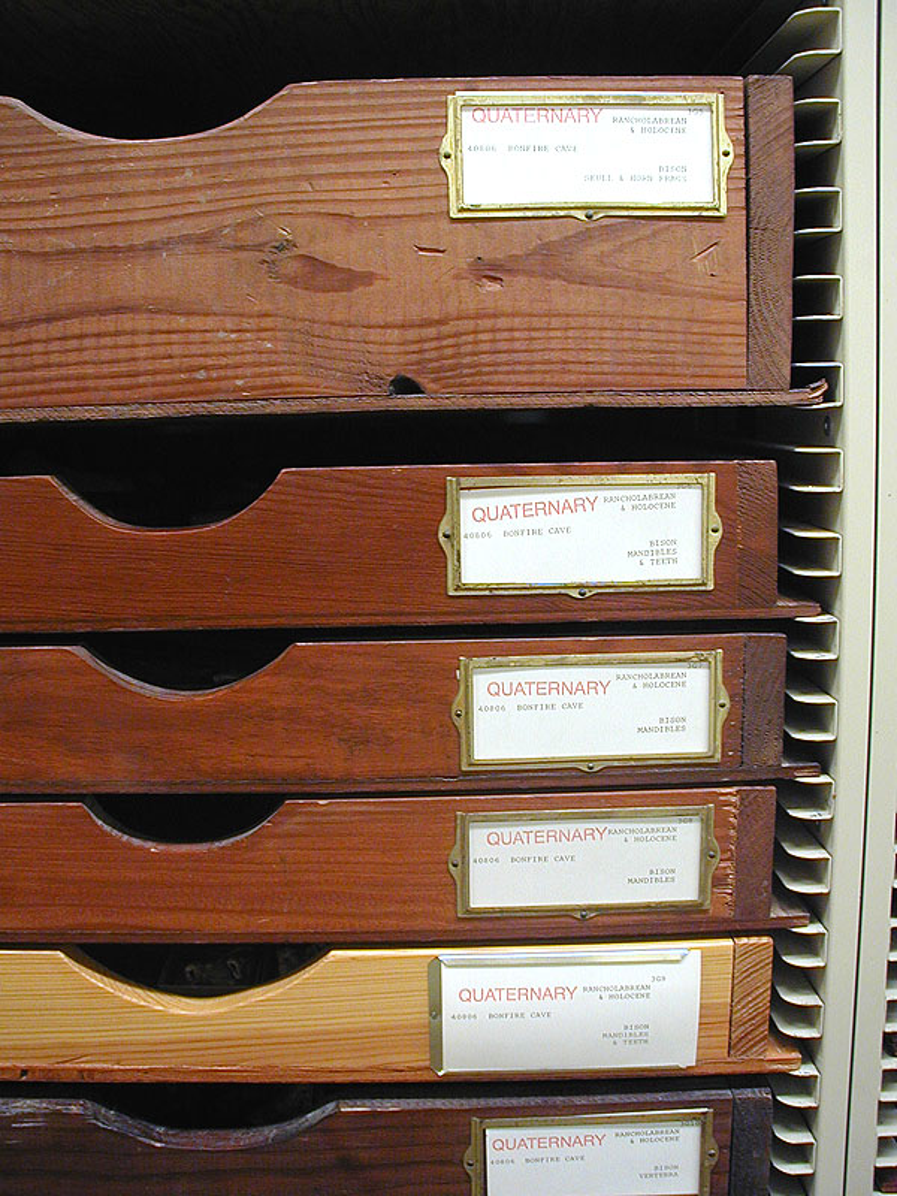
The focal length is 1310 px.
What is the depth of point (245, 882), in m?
0.546
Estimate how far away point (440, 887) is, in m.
0.547
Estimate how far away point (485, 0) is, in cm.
52.0
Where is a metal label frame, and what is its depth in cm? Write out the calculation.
Pixel: (592, 100)
Edges: (440, 151), (733, 148)
Size in pixels = sqrt((733 - 440)^2 + (151 - 148)^2) = 293 px
True size: about 11.2 cm
Distance from the camera = focal length * true size / size in pixels = 1310 * 11.2 / 293 = 50.1 cm
